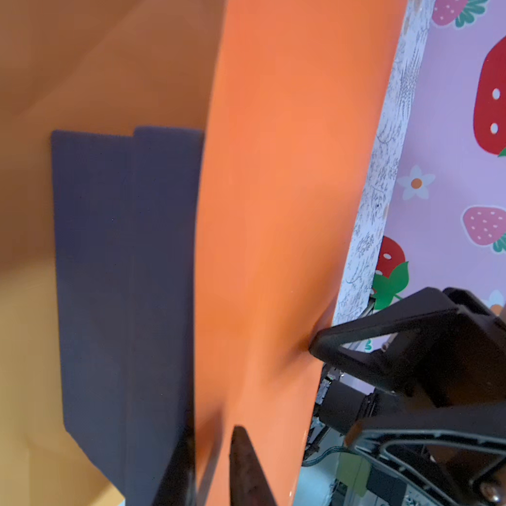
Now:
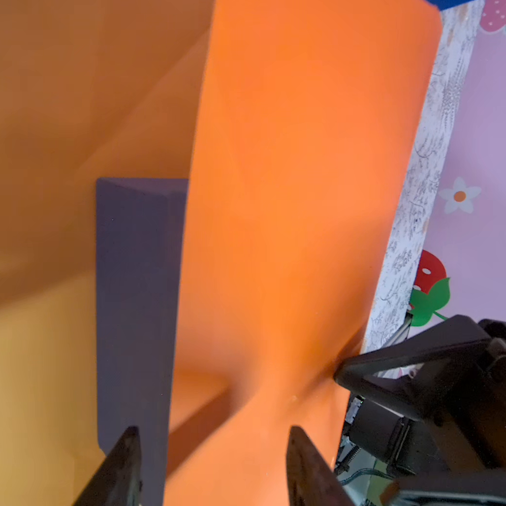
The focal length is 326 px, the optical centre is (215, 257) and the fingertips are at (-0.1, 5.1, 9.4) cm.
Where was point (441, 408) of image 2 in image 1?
[412, 379]
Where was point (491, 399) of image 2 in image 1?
[455, 363]
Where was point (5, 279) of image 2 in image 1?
out of view
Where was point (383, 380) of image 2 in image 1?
[357, 353]
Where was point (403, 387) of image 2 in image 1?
[375, 360]
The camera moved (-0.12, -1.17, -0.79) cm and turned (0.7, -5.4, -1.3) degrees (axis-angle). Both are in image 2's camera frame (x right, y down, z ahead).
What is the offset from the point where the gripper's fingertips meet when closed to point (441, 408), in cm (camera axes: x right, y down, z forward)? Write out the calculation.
In image 1: (412, 379)
Lens distortion: small, but non-square pixels can throw off triangulation
Depth ≈ 19.0 cm
Right of the camera ≈ 13.3 cm
Down from the camera ≈ 8.3 cm
Offset = (right, down, depth) − fingertips = (13.3, 8.3, 19.0) − (-0.1, 5.1, 9.4) = (13.4, 3.2, 9.6) cm
Is that point where the fingertips would close? no
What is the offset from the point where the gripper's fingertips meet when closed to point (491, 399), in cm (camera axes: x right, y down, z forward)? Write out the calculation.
In image 1: (455, 363)
Lens distortion: small, but non-square pixels can throw off triangulation
Depth ≈ 17.0 cm
Right of the camera ≈ 14.5 cm
Down from the camera ≈ 6.9 cm
Offset = (right, down, depth) − fingertips = (14.5, 6.9, 17.0) − (-0.1, 5.1, 9.4) = (14.6, 1.8, 7.6) cm
Is that point where the fingertips would close? no
